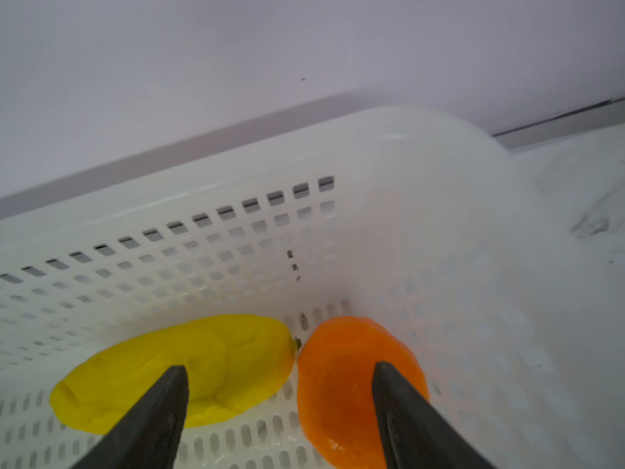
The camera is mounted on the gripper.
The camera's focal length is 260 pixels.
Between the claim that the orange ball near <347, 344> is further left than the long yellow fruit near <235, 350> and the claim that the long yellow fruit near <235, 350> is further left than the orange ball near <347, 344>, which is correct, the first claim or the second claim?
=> the second claim
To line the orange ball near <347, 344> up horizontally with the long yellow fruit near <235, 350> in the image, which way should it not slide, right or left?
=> right
